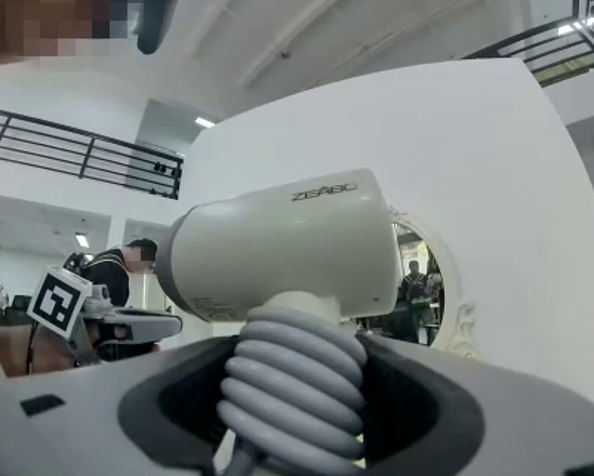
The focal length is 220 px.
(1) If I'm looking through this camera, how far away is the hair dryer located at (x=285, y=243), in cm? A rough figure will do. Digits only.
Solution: 10
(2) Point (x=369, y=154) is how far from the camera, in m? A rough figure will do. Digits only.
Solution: 0.97
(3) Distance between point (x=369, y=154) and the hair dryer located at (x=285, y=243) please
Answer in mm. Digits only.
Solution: 1016
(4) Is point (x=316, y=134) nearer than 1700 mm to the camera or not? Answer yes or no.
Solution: yes
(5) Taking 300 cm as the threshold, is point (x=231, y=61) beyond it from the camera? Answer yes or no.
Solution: yes
